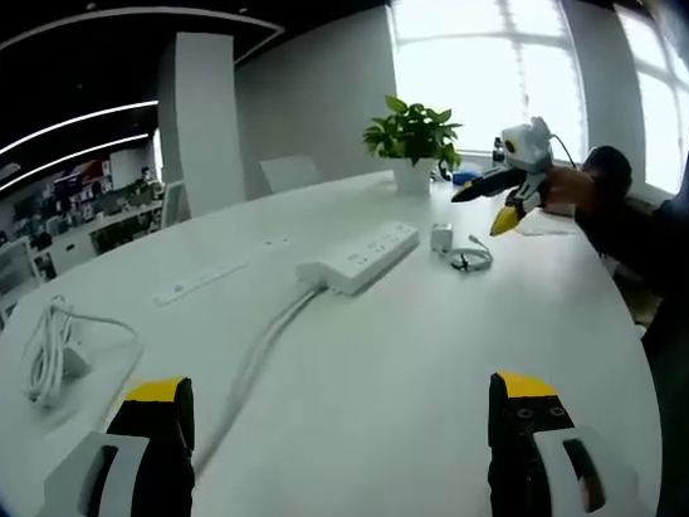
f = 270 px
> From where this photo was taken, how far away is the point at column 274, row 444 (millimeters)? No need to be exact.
~133 millimeters.
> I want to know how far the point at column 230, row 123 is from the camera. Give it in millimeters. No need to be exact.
~2689 millimeters.
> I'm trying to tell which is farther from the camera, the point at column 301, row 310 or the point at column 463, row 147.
The point at column 463, row 147.
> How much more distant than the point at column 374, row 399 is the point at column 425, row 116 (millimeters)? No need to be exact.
~649 millimeters.
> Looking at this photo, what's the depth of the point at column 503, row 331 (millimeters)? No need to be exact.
~215 millimeters.
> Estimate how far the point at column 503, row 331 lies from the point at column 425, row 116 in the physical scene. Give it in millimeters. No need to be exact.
~841 millimeters.
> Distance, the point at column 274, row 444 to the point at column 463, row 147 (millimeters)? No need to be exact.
~2383 millimeters.
